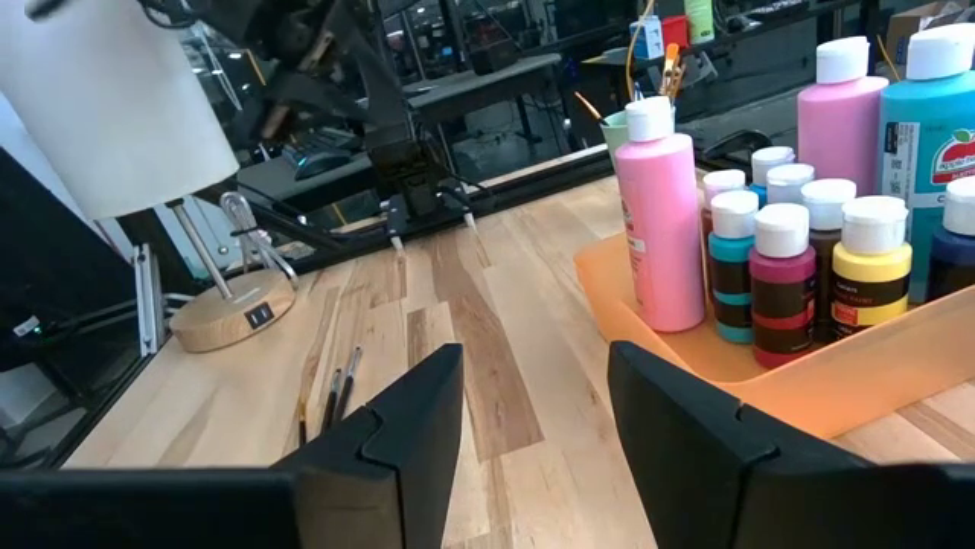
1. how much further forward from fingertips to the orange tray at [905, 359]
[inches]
4.4 inches.
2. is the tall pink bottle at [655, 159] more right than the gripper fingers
Yes.
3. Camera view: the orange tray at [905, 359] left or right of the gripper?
Right.
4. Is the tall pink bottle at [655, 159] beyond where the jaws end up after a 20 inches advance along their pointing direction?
No.
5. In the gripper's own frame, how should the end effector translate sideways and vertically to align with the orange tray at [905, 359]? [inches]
Right 7.4 inches, down 2.6 inches.
